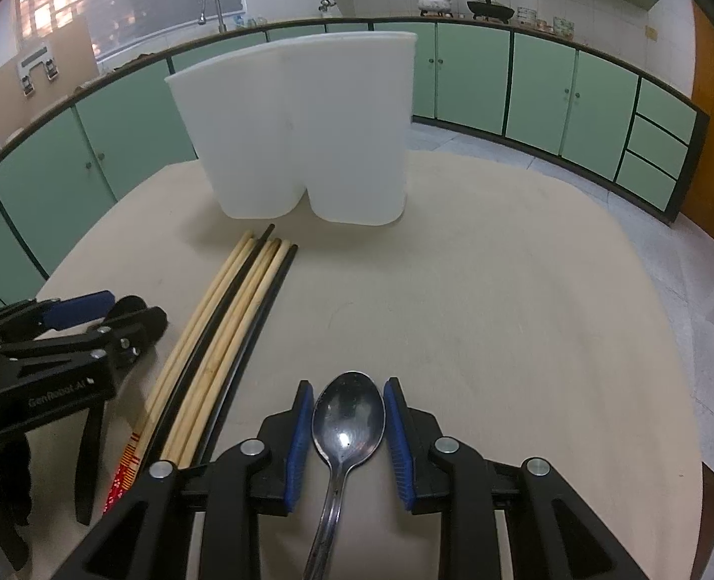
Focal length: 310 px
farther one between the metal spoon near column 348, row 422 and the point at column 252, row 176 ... The point at column 252, row 176
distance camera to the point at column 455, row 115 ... 1.67 metres
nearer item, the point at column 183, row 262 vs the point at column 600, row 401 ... The point at column 600, row 401
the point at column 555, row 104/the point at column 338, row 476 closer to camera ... The point at column 338, row 476
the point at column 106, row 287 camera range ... 0.19 metres
